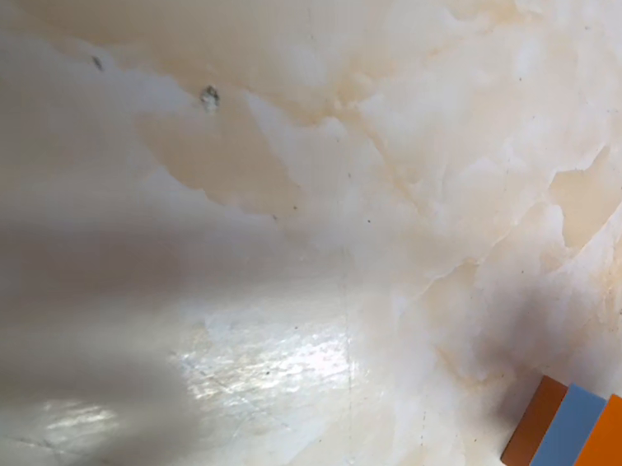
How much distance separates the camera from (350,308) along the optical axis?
0.404 feet

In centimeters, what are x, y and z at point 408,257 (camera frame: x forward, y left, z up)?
(12.8, -2.2, -0.5)

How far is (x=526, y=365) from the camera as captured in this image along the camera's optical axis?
0.162m

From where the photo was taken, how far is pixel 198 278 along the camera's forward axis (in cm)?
10.6

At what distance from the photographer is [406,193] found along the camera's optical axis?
124 millimetres

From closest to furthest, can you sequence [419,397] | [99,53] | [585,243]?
[99,53], [419,397], [585,243]

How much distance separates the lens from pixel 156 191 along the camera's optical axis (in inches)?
3.96

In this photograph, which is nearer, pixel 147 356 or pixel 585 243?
pixel 147 356

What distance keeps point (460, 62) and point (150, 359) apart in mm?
83

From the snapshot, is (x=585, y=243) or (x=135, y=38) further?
(x=585, y=243)

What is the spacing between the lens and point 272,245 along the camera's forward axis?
0.366 feet

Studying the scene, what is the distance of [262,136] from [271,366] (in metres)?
0.042

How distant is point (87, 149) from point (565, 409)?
0.370 ft

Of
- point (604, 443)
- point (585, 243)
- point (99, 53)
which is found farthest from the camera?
point (585, 243)

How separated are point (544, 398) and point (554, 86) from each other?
9.3cm

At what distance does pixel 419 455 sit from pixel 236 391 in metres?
0.059

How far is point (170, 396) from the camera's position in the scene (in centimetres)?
10.8

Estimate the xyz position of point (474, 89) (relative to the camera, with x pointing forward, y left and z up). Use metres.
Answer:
(0.127, -0.038, 0.032)

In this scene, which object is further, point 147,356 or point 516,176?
point 516,176

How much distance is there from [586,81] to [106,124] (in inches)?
4.67

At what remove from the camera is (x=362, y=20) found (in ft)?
0.362

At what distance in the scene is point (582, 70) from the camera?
0.145 meters

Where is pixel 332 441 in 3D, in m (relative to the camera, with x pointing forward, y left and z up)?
(0.129, -0.005, -0.045)
